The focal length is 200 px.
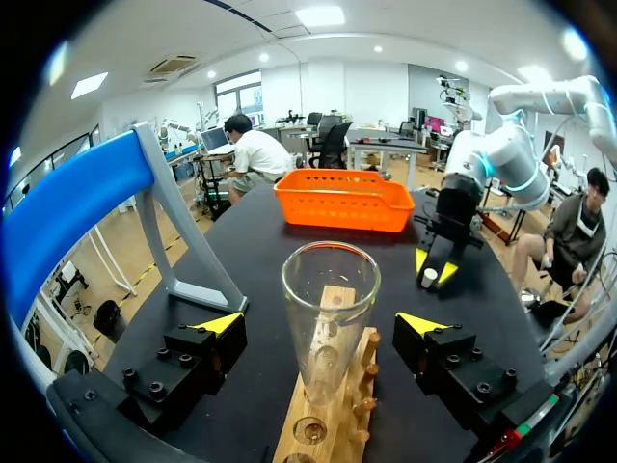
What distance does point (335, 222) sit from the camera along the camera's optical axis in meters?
0.431

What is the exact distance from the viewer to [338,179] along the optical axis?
513 mm

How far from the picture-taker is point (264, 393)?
0.574ft

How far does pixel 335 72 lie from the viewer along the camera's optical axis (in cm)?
361.0

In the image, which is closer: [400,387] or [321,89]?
[400,387]

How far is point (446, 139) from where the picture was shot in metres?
3.416

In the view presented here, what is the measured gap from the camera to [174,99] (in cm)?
316.0

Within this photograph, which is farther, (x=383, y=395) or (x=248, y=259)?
(x=248, y=259)

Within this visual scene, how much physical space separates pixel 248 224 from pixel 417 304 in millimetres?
397

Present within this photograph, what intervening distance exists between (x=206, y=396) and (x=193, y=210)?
2.787 metres

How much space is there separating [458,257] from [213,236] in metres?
0.499

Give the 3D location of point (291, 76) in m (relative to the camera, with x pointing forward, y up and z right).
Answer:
(3.893, 4.146, -0.679)

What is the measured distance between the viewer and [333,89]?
3881mm

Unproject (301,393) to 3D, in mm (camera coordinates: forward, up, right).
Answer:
(112, -105, -12)

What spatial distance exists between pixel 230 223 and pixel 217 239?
7.2 centimetres

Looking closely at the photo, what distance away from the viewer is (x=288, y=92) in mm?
4157

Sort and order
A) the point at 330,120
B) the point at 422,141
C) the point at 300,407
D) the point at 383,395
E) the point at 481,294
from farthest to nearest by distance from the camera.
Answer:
the point at 422,141 > the point at 330,120 > the point at 481,294 > the point at 383,395 > the point at 300,407
